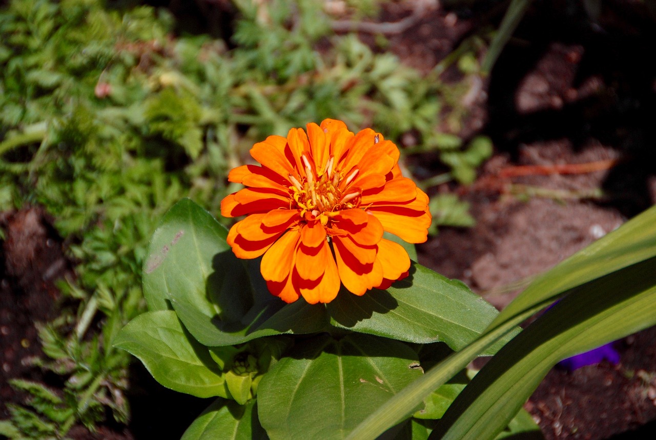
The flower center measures 2 centimetres across.
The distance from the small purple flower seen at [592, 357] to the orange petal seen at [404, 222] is 14 centimetres.
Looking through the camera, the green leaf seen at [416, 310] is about 22 centimetres away.
